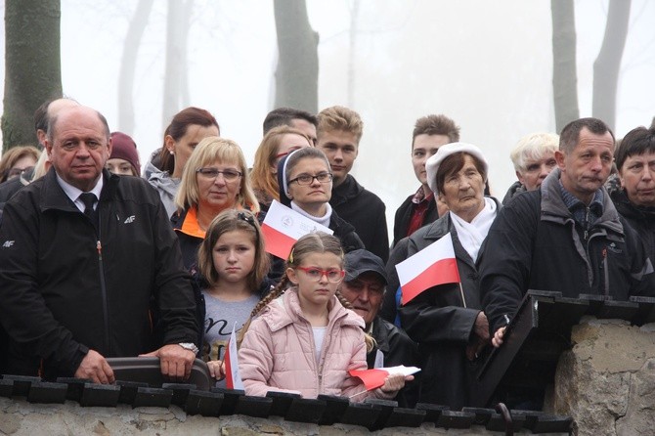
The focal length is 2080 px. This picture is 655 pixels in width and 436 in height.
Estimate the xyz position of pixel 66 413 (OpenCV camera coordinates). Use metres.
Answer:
(-0.98, 0.73, 7.81)

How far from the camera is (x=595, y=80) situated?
31.0 metres

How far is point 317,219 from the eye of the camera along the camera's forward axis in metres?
11.3

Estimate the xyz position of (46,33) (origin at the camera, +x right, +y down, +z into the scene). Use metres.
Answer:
(-2.12, -1.39, 15.71)

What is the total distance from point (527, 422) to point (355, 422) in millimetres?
762

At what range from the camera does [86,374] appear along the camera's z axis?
28.5 feet

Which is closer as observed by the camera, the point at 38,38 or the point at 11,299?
the point at 11,299

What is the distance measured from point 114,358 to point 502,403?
1.70 m

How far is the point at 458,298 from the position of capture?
416 inches

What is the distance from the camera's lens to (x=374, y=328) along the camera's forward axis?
10363mm

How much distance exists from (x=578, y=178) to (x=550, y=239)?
47 centimetres

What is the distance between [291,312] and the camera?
9.48 meters

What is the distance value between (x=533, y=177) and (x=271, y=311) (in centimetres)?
375

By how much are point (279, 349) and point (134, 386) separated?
4.77 feet

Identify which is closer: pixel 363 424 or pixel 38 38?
pixel 363 424

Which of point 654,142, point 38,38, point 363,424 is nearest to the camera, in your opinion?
point 363,424

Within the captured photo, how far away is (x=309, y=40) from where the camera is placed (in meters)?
24.9

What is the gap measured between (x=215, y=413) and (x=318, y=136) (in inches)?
218

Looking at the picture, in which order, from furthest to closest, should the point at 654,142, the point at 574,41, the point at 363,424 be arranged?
the point at 574,41 > the point at 654,142 > the point at 363,424

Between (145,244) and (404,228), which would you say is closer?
(145,244)

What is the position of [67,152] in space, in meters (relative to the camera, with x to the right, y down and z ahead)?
(-1.19, -0.30, 9.55)

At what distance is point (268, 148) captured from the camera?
12.3 metres

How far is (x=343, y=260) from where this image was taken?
390 inches
